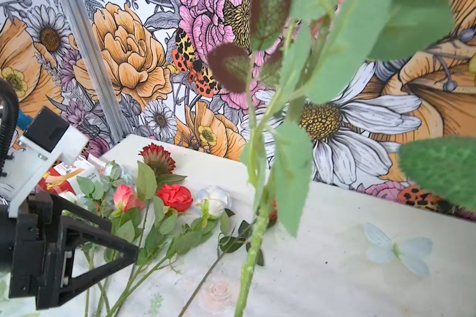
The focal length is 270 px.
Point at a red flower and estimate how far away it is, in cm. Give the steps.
Pixel: (175, 194)
Edges: (161, 189), (191, 204)
Apparent size = sqrt((191 - 161)^2 + (204 - 189)^2) = 34 px
Physical size ≈ 7.2 cm
Distance = focal length * physical size / apparent size = 270 * 7.2 / 34 = 57.2 cm
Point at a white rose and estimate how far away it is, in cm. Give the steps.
Pixel: (212, 194)
Edges: (203, 189), (224, 208)
Apparent size = sqrt((224 - 203)^2 + (208 - 189)^2) = 28 px
Physical size ≈ 6.0 cm
Distance = focal length * physical size / apparent size = 270 * 6.0 / 28 = 57.9 cm
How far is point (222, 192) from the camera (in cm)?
54.1
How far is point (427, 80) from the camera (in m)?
0.415
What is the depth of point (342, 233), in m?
0.498
